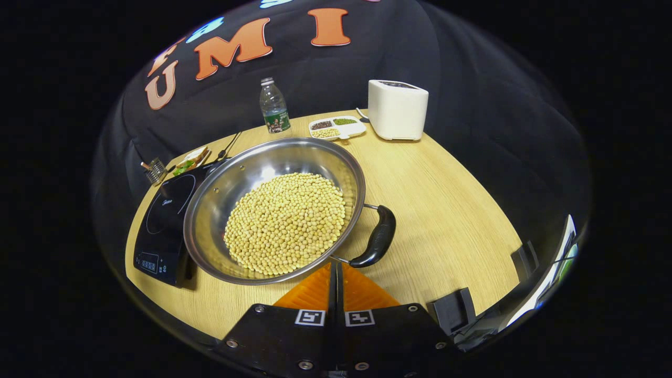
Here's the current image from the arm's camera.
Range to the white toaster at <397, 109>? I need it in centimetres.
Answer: About 30.8 centimetres.
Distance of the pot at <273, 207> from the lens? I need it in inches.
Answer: About 9.6 inches.
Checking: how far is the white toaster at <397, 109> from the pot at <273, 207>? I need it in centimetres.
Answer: About 33.4 centimetres.
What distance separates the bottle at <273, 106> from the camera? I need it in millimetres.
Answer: About 310 millimetres.
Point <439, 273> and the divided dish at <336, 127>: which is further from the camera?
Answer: The divided dish at <336, 127>.
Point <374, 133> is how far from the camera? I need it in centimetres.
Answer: About 42.2 centimetres.
